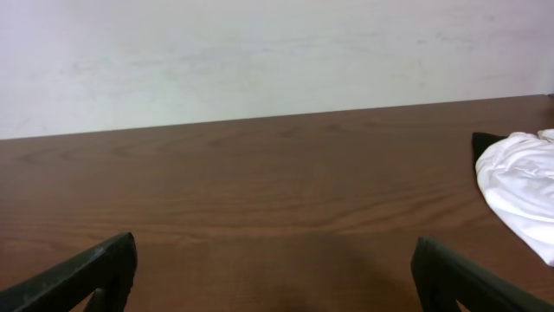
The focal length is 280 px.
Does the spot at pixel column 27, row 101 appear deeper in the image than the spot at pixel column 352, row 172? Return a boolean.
True

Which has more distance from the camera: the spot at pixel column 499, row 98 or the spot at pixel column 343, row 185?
spot at pixel column 499, row 98

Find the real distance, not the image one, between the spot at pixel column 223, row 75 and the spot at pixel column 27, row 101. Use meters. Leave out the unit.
0.446

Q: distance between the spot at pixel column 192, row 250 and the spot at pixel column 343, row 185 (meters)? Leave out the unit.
0.212

